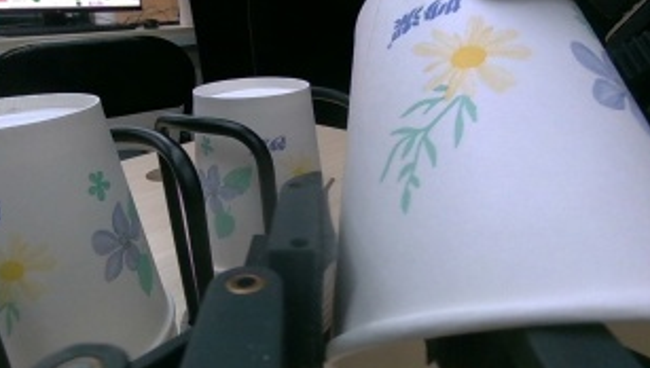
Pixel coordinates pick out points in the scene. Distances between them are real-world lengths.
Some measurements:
spatial distance pixel x=530, y=187 to pixel x=477, y=79: 22 mm
pixel x=58, y=32 to pixel x=420, y=322 dist: 1803 mm
direct distance pixel x=477, y=30–pixel x=566, y=157: 29 mm
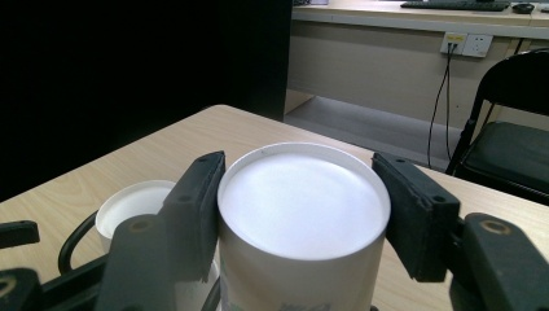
spatial distance pixel x=135, y=189 to pixel x=499, y=135: 1148 mm
pixel x=291, y=149 to pixel x=235, y=87 dist: 1189 mm
direct distance pixel x=374, y=99–pixel x=193, y=249: 1583 mm
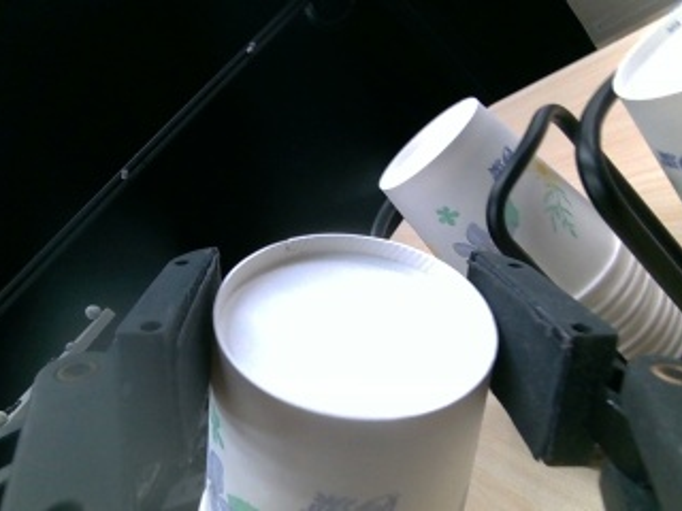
spatial distance pixel x=429, y=64 to pixel x=397, y=109: 158 mm
pixel x=58, y=311 to pixel x=435, y=463 dist: 1190 mm
direct distance pixel x=510, y=77–pixel x=559, y=35: 178 mm
